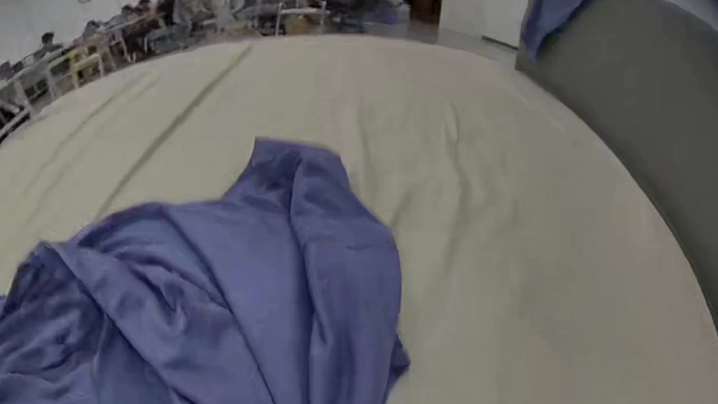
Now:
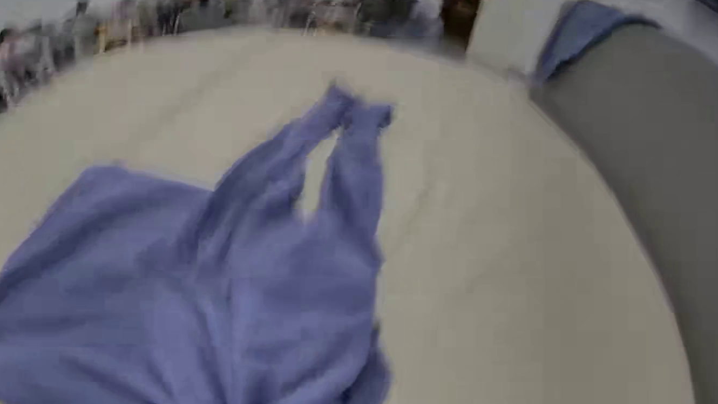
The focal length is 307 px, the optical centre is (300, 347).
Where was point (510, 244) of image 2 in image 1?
[547, 242]
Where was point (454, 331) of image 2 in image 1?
[517, 351]
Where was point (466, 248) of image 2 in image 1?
[511, 253]
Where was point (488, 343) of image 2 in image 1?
[549, 357]
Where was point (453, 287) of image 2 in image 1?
[508, 301]
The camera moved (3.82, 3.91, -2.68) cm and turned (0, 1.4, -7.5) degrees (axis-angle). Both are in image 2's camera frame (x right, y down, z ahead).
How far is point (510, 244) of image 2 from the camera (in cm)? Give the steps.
Match in image 1: (547, 242)
Lens distortion: too large to triangulate
Estimated depth ≈ 29.1 cm
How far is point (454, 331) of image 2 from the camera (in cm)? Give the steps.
Match in image 1: (517, 351)
Lens distortion: too large to triangulate
Estimated depth ≈ 24.1 cm
